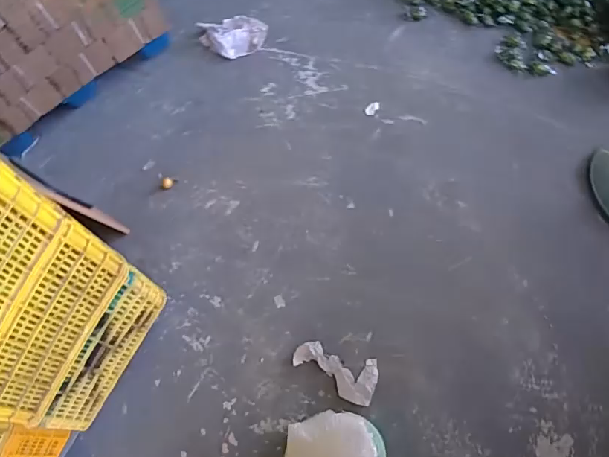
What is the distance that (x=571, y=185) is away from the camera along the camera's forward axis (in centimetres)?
156.1

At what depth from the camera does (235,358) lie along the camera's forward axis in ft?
4.924

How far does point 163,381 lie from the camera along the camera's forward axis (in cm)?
148.6

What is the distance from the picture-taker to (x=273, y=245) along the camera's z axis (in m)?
1.657

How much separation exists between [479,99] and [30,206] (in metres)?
1.699

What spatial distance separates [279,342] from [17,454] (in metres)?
0.964

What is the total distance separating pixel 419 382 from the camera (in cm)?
138.7

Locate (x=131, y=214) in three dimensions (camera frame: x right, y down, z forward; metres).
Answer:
(-0.734, -0.068, 1.855)

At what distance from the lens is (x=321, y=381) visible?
1.426m

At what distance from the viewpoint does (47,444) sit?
1.230m

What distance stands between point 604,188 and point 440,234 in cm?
74.6

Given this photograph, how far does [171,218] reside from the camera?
1.799 meters

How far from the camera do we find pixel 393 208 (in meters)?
1.644

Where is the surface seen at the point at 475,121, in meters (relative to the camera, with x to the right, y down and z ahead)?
(0.702, -0.445, 1.749)

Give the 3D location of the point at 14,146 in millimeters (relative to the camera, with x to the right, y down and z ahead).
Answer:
(-1571, -483, 2113)

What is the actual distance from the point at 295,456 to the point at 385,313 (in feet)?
1.955
